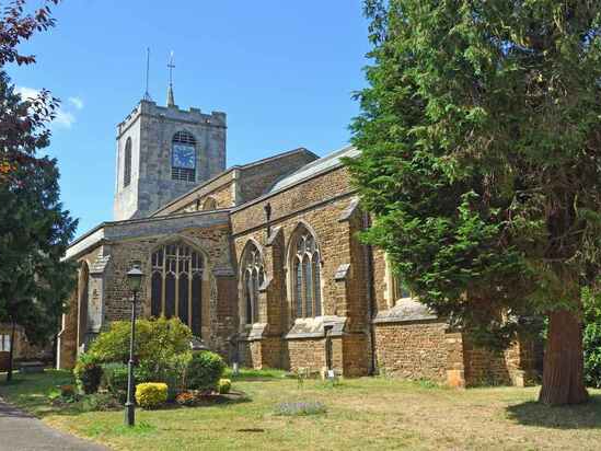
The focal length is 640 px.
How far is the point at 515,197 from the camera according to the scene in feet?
35.9

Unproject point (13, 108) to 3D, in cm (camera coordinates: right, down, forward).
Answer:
(-328, -133, 730)

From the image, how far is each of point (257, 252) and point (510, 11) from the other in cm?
1782

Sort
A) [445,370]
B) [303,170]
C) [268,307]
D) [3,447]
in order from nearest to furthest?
[3,447] < [445,370] < [268,307] < [303,170]

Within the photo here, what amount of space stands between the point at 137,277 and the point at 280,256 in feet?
42.4

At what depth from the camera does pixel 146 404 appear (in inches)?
561

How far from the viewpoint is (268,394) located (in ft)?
52.4

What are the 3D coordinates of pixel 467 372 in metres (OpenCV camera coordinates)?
(4.33, 3.81, 16.58)

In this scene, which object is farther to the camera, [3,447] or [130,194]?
[130,194]

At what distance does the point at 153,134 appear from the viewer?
4788cm

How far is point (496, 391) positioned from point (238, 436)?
7.57m

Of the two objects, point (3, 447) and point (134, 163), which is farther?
point (134, 163)

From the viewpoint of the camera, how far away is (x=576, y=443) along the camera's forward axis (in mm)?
9422

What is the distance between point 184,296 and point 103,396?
41.8 ft

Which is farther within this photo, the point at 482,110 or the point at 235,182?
the point at 235,182

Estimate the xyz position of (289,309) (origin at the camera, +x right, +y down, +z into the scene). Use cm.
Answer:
(-42, 321, 2451)

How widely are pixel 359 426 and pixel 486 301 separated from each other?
10.9 ft

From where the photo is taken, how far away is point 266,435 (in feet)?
35.0

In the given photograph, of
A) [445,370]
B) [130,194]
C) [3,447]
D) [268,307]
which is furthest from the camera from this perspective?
[130,194]

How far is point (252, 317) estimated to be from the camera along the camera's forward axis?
27.0 metres

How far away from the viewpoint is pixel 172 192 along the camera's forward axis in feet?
157

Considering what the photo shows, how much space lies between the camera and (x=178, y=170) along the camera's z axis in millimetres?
48648
